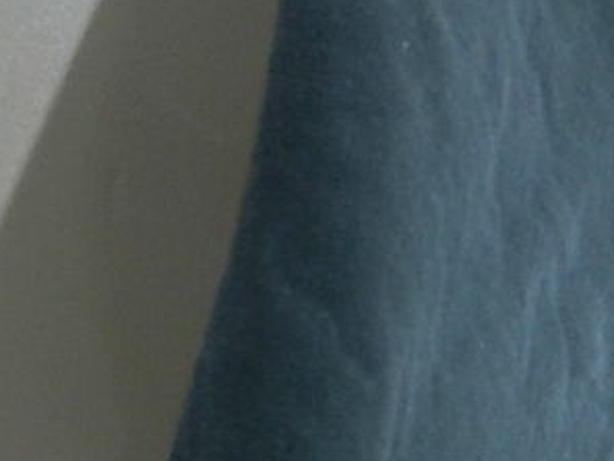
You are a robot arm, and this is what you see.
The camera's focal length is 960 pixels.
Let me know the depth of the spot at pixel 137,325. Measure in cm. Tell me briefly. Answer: The spot at pixel 137,325 lies at roughly 19.7cm from the camera.
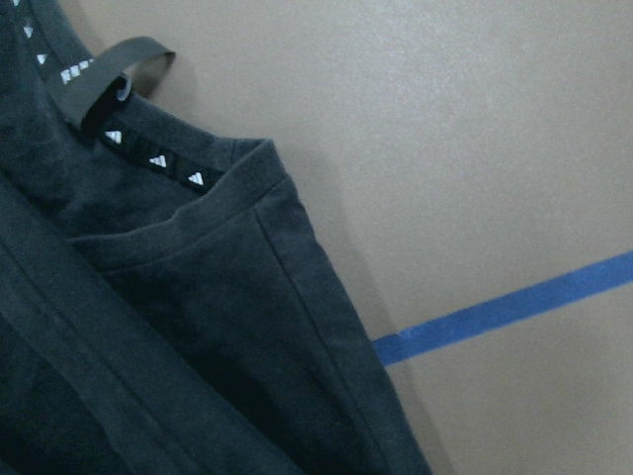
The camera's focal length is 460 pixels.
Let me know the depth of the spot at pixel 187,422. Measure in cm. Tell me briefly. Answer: The spot at pixel 187,422 lies at roughly 15.0cm from the camera.
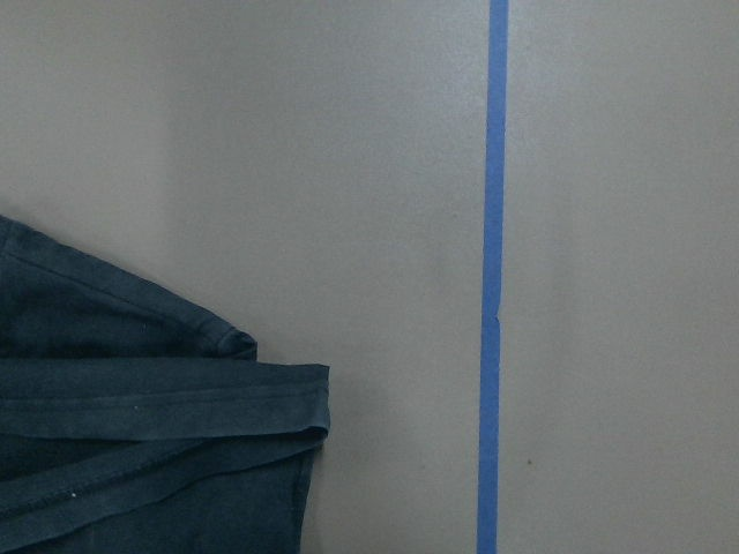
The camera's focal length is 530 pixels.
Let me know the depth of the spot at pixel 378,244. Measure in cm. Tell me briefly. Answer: The spot at pixel 378,244 lies at roughly 28.7cm from the camera.
